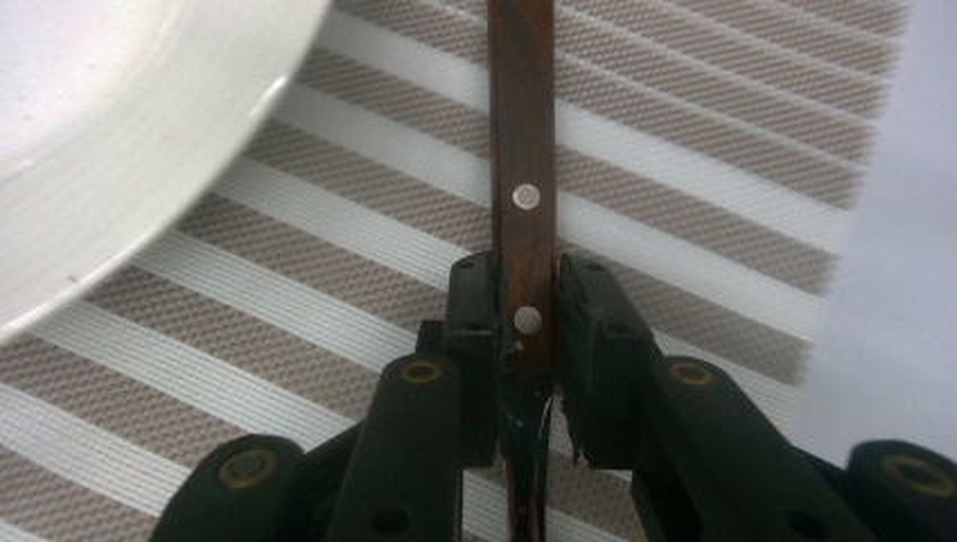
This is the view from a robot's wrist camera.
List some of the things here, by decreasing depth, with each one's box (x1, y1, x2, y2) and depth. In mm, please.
striped woven placemat: [0, 0, 905, 540]; 124 mm
white plate: [0, 0, 330, 343]; 95 mm

